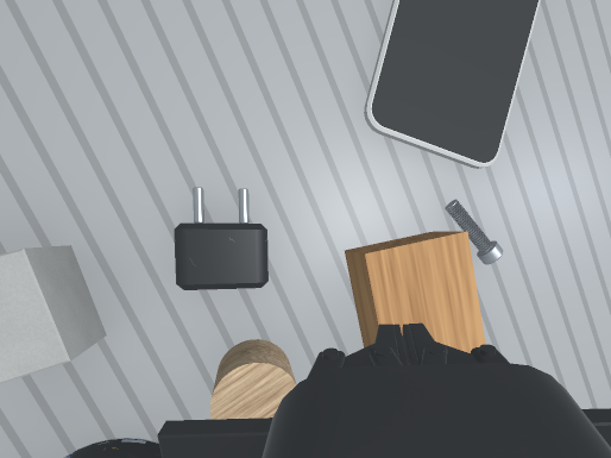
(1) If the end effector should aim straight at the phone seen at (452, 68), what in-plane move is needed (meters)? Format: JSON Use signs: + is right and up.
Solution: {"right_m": 0.033, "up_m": 0.096}
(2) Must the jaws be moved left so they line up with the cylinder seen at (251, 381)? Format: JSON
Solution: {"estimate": true}
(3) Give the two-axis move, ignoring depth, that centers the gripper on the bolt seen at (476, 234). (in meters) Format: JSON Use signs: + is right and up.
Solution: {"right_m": 0.047, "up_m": 0.016}
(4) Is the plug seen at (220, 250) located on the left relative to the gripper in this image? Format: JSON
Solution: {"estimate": true}
